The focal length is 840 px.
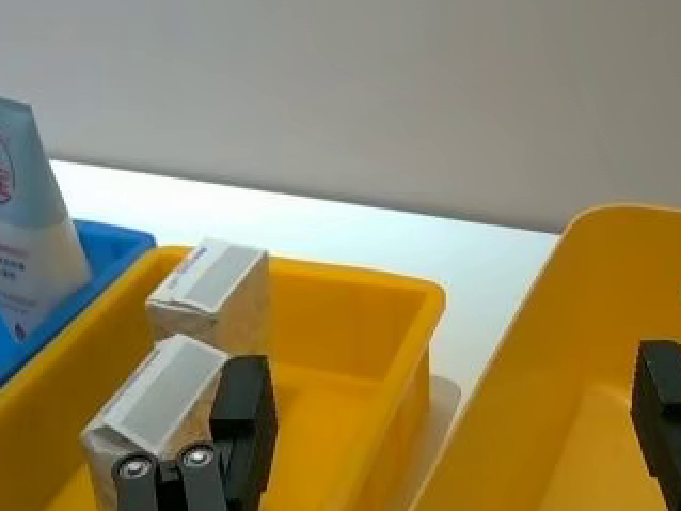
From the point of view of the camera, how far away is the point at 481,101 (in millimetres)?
620

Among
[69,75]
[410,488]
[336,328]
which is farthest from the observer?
[69,75]

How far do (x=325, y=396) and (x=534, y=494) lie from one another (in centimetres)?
13.5

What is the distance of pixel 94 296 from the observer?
46.7 cm

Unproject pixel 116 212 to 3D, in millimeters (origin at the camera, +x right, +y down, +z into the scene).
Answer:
(-182, -34, 711)

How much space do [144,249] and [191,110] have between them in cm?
25.5

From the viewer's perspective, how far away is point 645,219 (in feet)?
1.317

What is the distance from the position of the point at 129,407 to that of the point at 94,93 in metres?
0.505

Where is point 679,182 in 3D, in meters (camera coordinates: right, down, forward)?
(0.243, -0.052, 0.584)

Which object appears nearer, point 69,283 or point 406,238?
point 69,283

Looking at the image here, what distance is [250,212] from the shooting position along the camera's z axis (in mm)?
699

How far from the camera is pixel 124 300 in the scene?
47.2cm

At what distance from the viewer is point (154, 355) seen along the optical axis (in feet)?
1.150

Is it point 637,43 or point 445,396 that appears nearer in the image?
point 445,396

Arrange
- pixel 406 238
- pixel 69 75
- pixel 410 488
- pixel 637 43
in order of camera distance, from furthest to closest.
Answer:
pixel 69 75, pixel 406 238, pixel 637 43, pixel 410 488

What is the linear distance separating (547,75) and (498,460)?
0.332 m

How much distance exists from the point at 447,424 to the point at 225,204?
32.8 cm

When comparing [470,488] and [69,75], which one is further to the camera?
[69,75]

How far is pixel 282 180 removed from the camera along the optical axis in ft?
2.400

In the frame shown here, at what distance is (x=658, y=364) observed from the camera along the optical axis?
167mm

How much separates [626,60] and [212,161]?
36.3 cm

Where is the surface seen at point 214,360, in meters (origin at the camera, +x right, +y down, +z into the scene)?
(-0.051, 0.043, 0.348)

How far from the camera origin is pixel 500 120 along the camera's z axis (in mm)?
621
